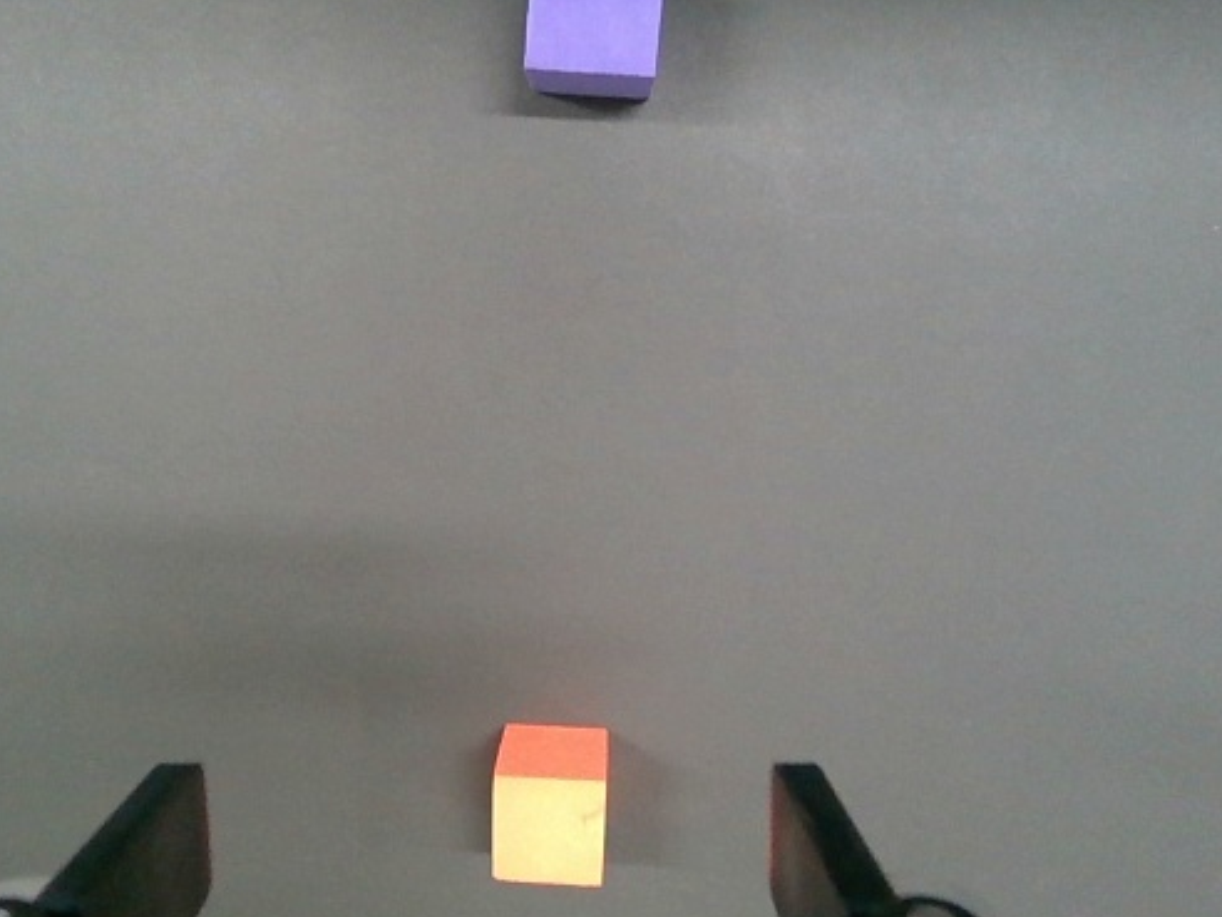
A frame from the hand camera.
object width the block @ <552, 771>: 5.9 cm
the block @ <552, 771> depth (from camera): 51.6 cm
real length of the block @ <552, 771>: 8.3 cm
